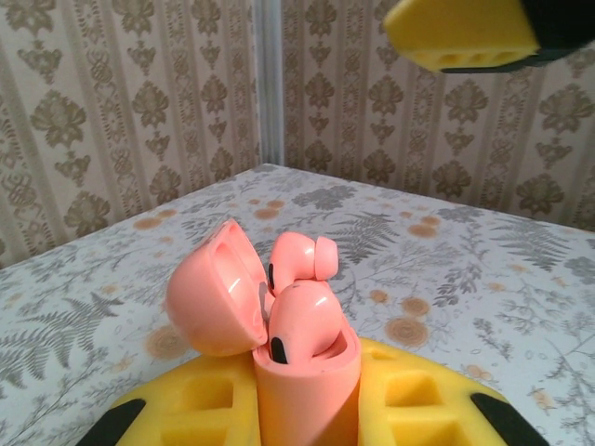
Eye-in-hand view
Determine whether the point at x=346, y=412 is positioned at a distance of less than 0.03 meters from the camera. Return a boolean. False
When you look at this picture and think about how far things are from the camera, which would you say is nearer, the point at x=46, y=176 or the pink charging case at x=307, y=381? The pink charging case at x=307, y=381
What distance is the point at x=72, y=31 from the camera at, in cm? 46 centimeters
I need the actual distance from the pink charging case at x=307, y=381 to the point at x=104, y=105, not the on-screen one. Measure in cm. 57 centimeters
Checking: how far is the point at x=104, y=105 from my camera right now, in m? 0.51 meters
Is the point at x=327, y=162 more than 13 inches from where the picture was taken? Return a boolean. True
